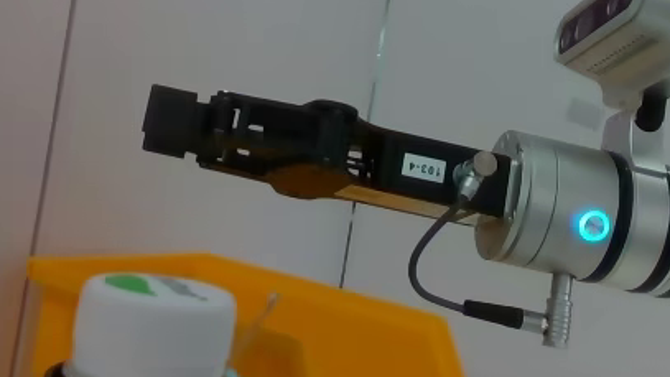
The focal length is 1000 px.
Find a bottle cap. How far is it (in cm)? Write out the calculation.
Location: (153, 321)
Edge pixels: (76, 319), (231, 345)
Size in the image = sqrt((231 - 76)^2 + (345 - 319)^2) = 157 px
Actual size: about 3.1 cm
Distance = focal length * actual size / size in the image = 1000 * 3.1 / 157 = 19.7 cm
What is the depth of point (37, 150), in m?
0.559
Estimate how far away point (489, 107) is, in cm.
89.0
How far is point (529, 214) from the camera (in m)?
0.439
